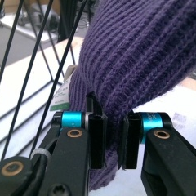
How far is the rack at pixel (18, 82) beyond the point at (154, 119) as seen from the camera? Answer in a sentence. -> Relative to the point at (154, 119), the rack at pixel (18, 82) is further back by 24.2 cm.
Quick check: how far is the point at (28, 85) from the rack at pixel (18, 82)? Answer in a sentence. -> As the crow flies, the point at (28, 85) to the rack at pixel (18, 82) is 2.4 cm.
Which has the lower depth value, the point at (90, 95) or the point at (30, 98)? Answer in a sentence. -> Weighing the point at (90, 95) against the point at (30, 98) for camera distance, the nearer is the point at (90, 95).
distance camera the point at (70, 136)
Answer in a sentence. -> In this image, the depth of the point at (70, 136) is roughly 7.1 cm.
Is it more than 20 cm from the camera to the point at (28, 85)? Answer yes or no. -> Yes.
